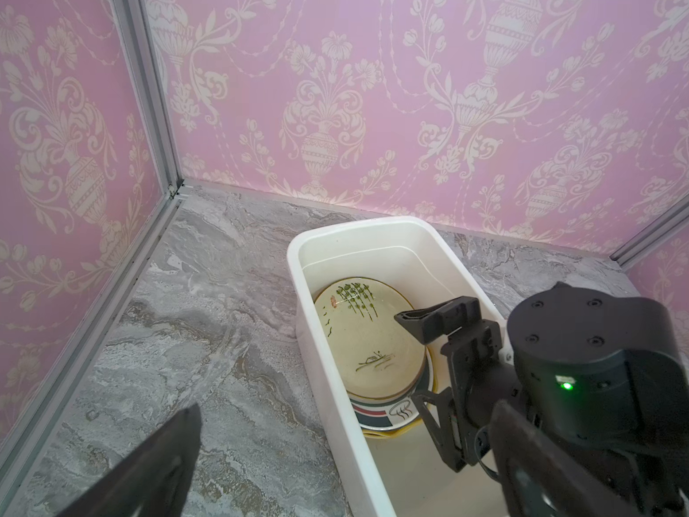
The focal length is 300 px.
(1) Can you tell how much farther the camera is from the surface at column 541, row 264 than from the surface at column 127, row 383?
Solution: 0.337 m
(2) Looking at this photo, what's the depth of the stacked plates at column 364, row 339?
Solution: 0.454 m
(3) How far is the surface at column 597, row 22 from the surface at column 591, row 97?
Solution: 0.122 m
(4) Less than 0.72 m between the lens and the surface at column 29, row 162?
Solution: Yes
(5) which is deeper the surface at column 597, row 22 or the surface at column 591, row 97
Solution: The surface at column 591, row 97
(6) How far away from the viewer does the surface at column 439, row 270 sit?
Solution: 0.440 m
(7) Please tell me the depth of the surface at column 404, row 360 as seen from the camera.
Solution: 0.437 m
